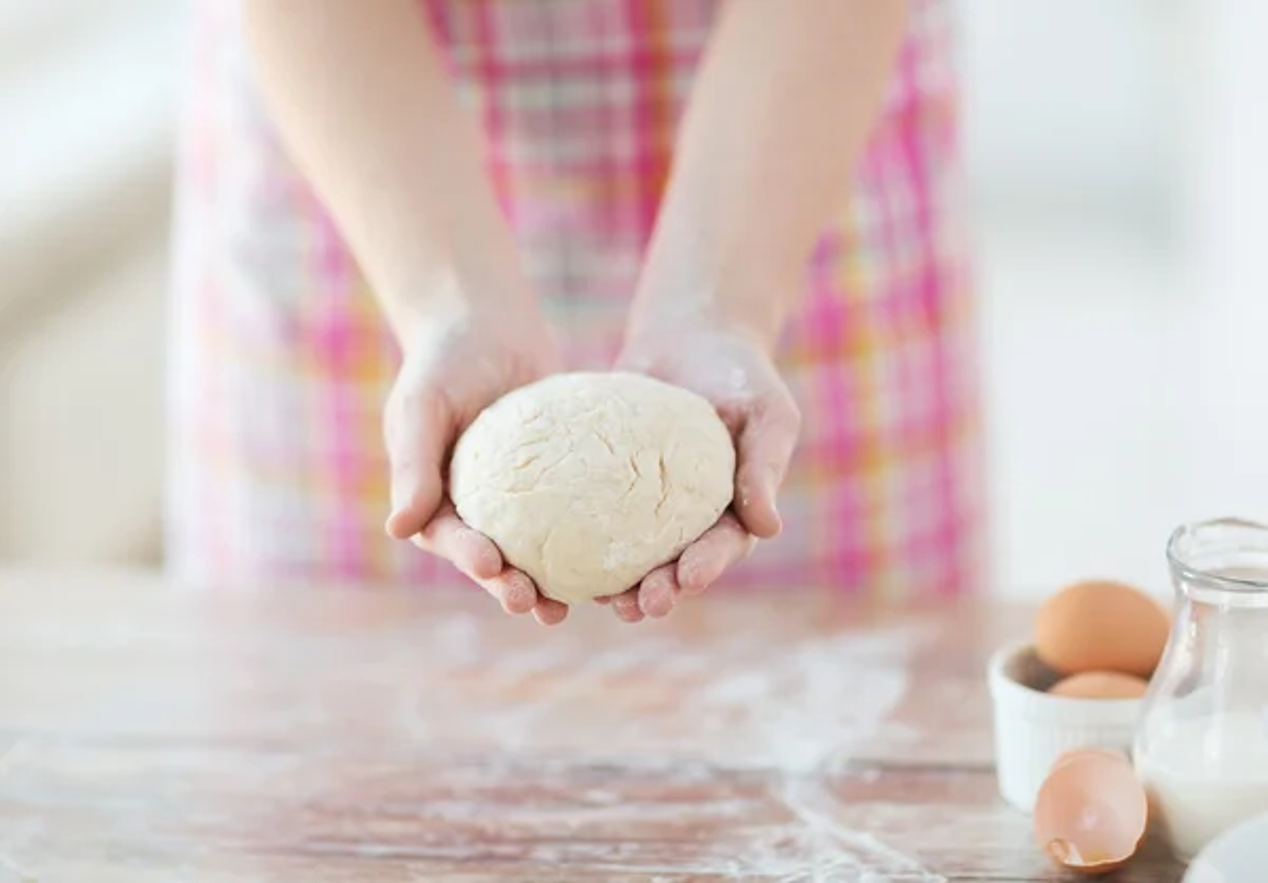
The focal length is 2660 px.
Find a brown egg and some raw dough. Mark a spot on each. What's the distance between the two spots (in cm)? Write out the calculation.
Brown egg: pixel (1102, 630), depth ≈ 114.8 cm
Raw dough: pixel (592, 478), depth ≈ 112.4 cm
Difference across the image ≈ 22.9 cm
Depth difference = 114.8 − 112.4 = 2.4 cm
Distance = √(difference across the image² + depth difference²) = √(22.9² + 2.4²) = 23.0 cm
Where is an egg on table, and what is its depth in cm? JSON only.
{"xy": [1091, 812], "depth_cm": 107.9}
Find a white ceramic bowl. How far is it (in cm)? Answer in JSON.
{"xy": [1047, 723], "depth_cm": 113.5}
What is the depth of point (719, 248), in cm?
120.2
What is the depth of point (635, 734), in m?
1.249
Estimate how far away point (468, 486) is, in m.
1.137
